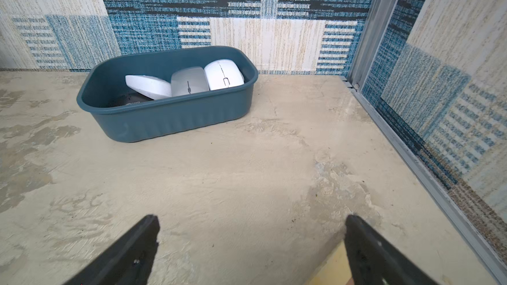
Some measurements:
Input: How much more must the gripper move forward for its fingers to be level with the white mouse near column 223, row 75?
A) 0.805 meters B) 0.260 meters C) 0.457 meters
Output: B)
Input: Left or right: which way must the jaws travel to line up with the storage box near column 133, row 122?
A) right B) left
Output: B)
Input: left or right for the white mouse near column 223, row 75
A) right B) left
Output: B)
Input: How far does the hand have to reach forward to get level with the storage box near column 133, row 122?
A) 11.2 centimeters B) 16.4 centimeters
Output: B)
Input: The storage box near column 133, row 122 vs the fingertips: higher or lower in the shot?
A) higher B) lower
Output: A)
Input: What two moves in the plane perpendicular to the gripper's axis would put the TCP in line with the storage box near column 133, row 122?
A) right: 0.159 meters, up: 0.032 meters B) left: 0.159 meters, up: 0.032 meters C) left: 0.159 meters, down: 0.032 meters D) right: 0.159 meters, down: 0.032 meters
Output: C)
